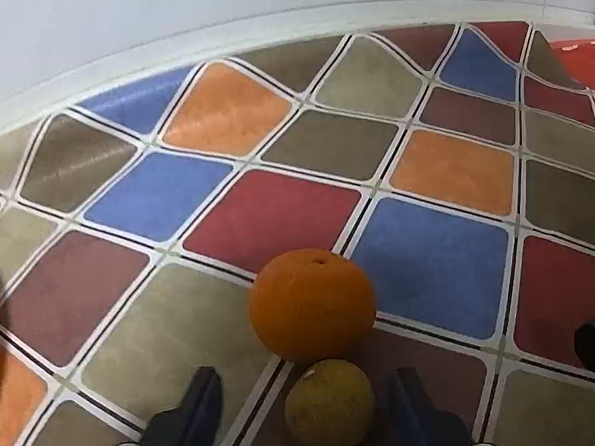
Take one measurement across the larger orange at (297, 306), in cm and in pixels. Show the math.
True span ~ 4.1 cm
Edges: (250, 310), (374, 301)
Span in the image = sqrt((374 - 250)**2 + (310 - 301)**2) = 124 px
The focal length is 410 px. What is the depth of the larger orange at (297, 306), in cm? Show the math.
Distance from the camera = focal length * true span / span in the image = 410 * 4.1 / 124 = 13.6 cm
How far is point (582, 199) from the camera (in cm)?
19.8
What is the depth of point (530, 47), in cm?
31.4
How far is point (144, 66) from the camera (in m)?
0.24
